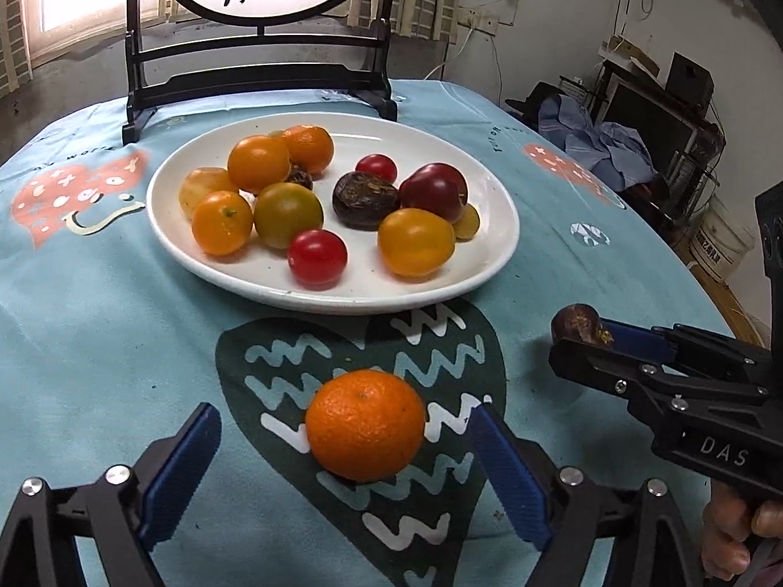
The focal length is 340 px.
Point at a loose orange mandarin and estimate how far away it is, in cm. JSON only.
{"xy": [365, 424], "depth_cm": 11.0}
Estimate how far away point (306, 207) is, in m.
0.178
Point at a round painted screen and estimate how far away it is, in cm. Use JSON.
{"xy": [255, 70], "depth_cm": 37.0}
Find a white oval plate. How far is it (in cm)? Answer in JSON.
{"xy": [489, 270], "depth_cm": 15.9}
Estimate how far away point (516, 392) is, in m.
0.159
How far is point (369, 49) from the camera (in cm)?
40.4
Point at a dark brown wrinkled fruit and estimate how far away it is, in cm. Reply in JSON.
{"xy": [576, 321], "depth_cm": 13.3}
